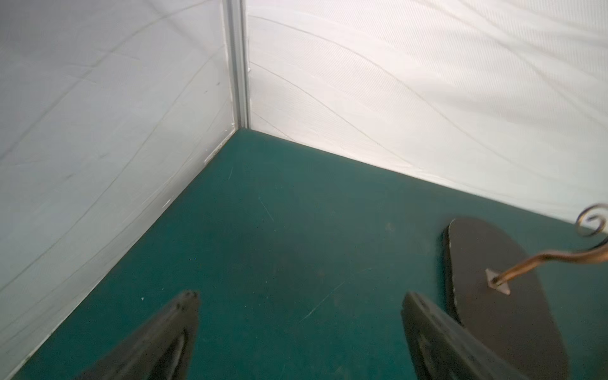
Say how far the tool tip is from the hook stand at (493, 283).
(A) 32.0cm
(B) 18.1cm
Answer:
(A) 32.0cm
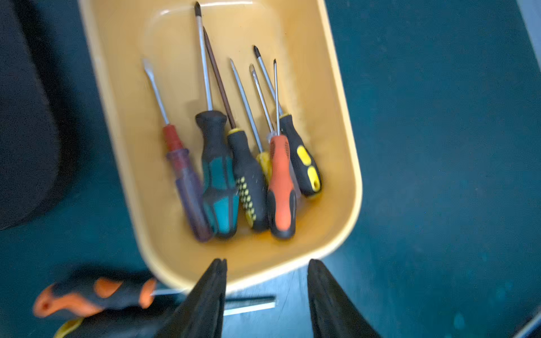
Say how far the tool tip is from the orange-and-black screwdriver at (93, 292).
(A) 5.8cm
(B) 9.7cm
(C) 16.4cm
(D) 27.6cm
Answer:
(C) 16.4cm
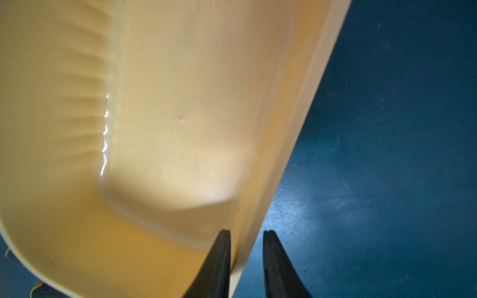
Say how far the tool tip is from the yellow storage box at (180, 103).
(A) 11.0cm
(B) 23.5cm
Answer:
(A) 11.0cm
